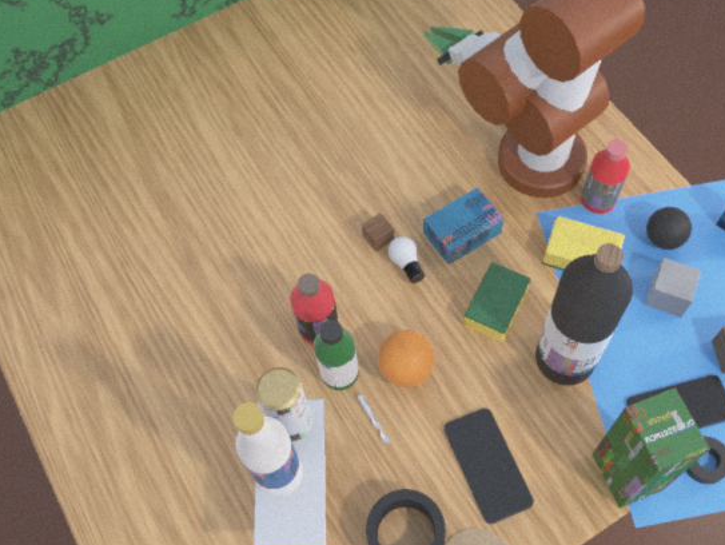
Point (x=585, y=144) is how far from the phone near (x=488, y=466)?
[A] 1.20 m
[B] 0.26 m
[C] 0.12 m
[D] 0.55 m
D
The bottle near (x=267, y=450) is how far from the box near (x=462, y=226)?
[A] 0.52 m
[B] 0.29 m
A
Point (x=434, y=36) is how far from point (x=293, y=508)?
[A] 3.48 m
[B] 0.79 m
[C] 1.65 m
B
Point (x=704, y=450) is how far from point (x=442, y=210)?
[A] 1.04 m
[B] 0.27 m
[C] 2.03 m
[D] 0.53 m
D
